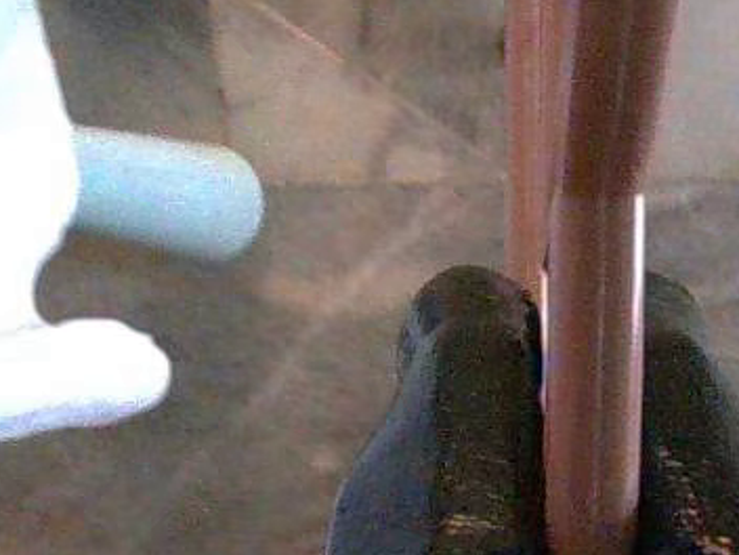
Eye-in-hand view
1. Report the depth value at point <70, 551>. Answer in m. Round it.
Roughly 0.68 m
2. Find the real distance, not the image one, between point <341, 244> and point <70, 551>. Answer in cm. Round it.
Roughly 31 cm
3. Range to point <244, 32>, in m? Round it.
Roughly 0.63 m
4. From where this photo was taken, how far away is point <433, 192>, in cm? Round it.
Roughly 62 cm
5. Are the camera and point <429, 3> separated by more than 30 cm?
Yes
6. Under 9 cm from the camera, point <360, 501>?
Yes
